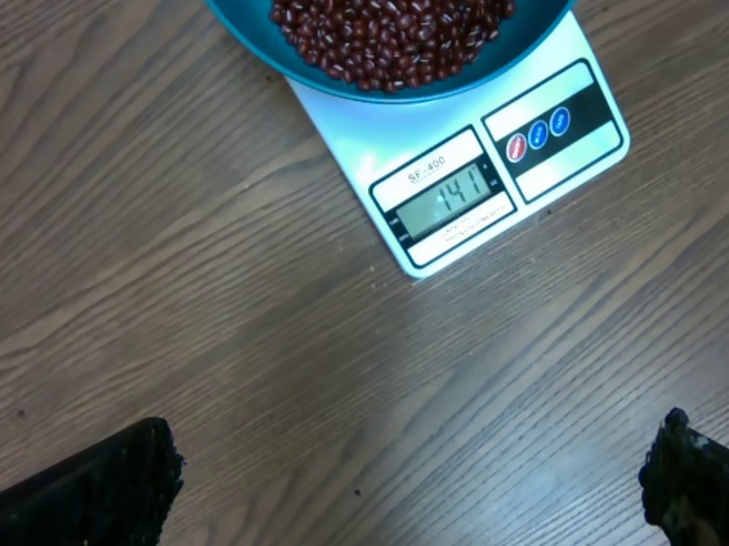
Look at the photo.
[INFO] the white scale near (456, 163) left/right of gripper: right
[INFO] the white scale approach-axis distance ahead of gripper (inches): 8
